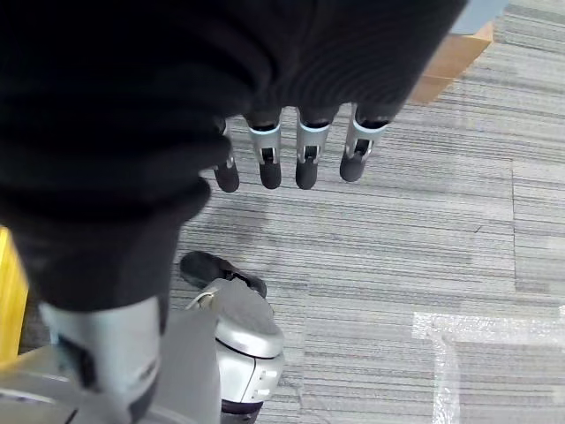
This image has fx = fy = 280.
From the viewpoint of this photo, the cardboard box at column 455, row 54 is 53 cm away.
